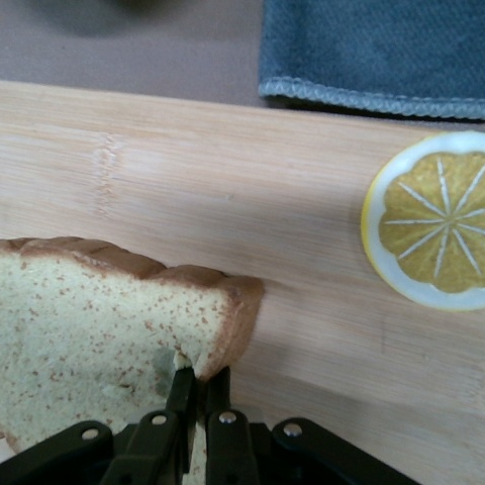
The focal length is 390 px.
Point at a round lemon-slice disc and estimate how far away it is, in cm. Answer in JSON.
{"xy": [457, 209], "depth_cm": 12.6}
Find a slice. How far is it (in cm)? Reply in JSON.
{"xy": [78, 328], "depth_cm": 16.2}
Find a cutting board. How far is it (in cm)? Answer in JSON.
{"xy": [232, 189], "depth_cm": 15.2}
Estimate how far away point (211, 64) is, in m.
0.158
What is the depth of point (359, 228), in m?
0.139
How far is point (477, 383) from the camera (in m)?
0.135
